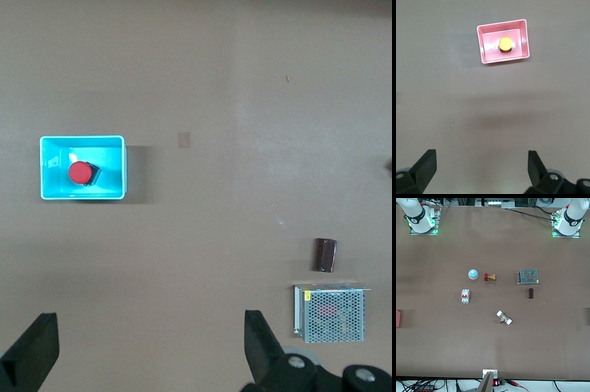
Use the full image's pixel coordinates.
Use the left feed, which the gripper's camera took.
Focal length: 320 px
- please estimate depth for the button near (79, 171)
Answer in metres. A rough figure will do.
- Roughly 0.52 m
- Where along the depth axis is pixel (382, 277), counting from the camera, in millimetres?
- Roughly 640 mm
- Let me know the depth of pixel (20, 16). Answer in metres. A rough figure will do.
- Roughly 0.58 m
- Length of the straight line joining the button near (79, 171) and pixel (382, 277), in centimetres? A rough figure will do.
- Roughly 61 cm
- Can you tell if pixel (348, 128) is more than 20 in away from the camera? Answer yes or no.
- Yes
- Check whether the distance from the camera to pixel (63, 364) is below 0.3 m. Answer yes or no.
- No
